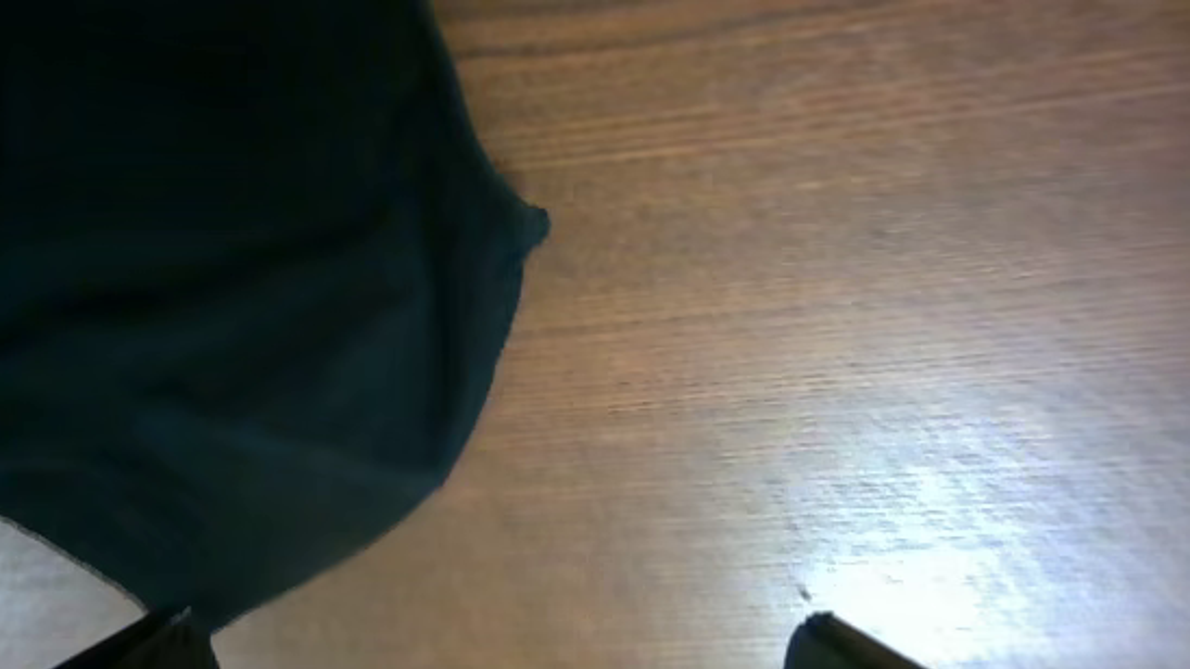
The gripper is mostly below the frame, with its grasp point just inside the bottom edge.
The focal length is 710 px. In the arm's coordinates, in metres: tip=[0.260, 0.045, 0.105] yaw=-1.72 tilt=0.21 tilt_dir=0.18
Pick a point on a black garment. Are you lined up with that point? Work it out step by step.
Black garment: pixel (172, 231)
Where the gripper would land: (526, 420)
Error right in the image ~ -0.101 m
Error up in the image ~ 0.054 m
Image right, in the arm's axes = (cos(yaw), sin(yaw)) = (cos(-1.72), sin(-1.72)) = (-0.149, -0.989)
Image up, in the arm's axes = (-sin(yaw), cos(yaw)) = (0.989, -0.149)
Move = error right * image right + error up * image up = -0.101 * (-0.149, -0.989) + 0.054 * (0.989, -0.149) = (0.068, 0.092) m
Goal = tip + move = (0.260, 0.045) + (0.068, 0.092) = (0.328, 0.137) m
Length of the move = sqrt(0.068**2 + 0.092**2) = 0.114 m
Lined up (within 0.02 m)? 0.114 >= 0.02, so no
